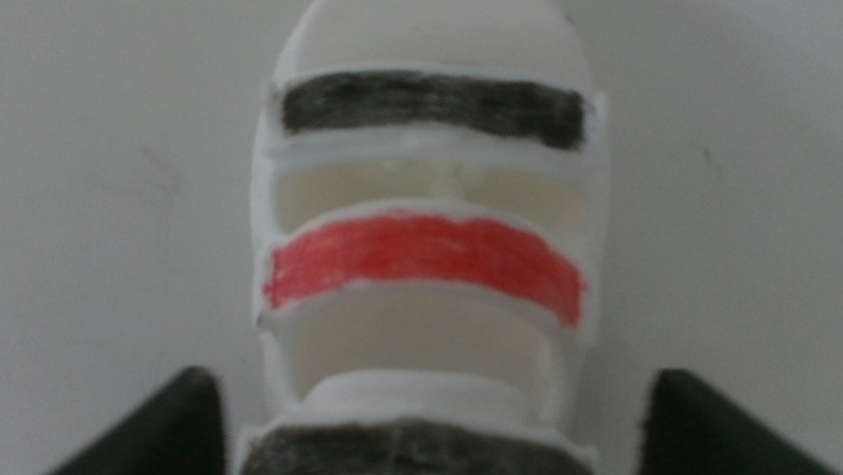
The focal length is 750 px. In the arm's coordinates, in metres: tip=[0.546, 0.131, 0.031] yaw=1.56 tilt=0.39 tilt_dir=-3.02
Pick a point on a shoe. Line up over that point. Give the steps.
Shoe: at (427, 257)
Going straight down, the gripper lands at: (437, 419)
Gap right in the picture ≈ -0.001 m
Gap up in the picture ≈ 0.026 m
Picture right, in the arm's axes = (cos(yaw), sin(yaw)) = (cos(1.56), sin(1.56)) = (0.011, 1.000)
Picture up, in the arm's axes = (-sin(yaw), cos(yaw)) = (-1.000, 0.011)
Move = gap right × picture right + gap up × picture up = -0.001 × (0.011, 1.000) + 0.026 × (-1.000, 0.011) = (-0.026, -0.001) m
Goal = tip + move = (0.546, 0.131) + (-0.026, -0.001) = (0.520, 0.130) m
Length of the move = √((-0.026)² + (-0.001)²) = 0.026 m
Lined up before the move (within 0.02 m)? 0.026 ≥ 0.02, so no
